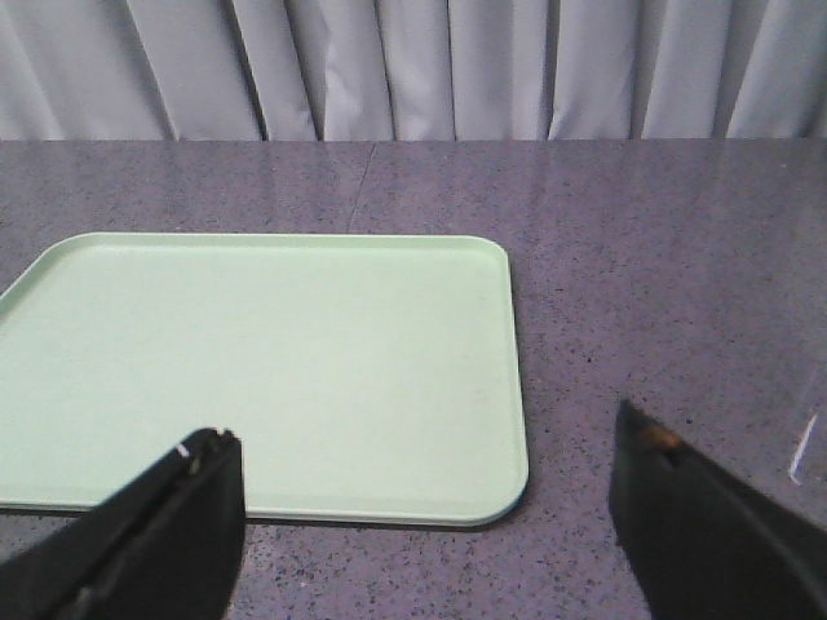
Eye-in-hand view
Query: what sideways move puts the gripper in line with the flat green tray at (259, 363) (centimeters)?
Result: 10.4 left
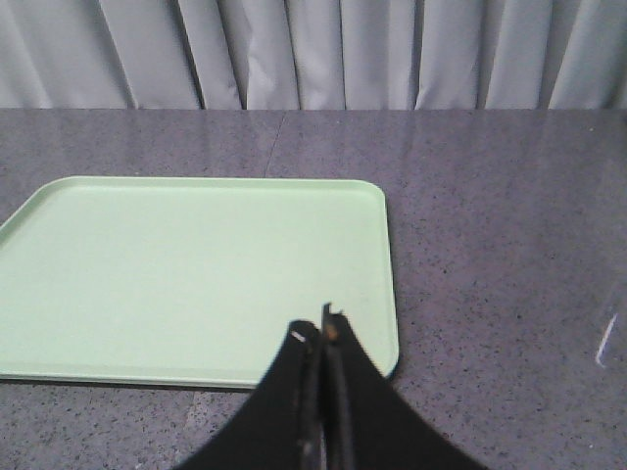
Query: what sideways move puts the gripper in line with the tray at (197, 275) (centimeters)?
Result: 10.4 left
